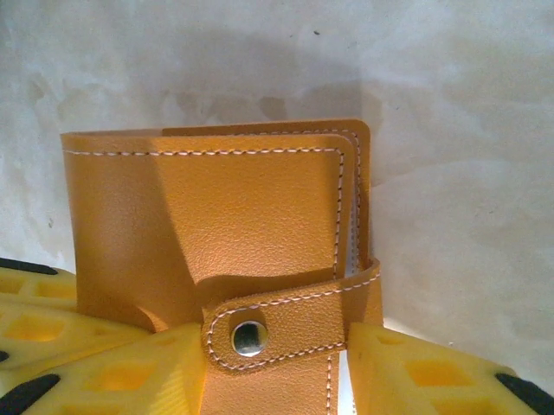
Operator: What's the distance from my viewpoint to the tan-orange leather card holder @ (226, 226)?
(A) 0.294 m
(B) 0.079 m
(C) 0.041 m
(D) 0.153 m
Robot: B
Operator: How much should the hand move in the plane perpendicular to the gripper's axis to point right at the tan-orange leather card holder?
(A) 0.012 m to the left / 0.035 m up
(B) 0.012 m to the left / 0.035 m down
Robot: A
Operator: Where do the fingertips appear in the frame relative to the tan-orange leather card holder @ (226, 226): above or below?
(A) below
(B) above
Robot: A
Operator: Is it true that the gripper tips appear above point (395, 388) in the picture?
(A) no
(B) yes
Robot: B
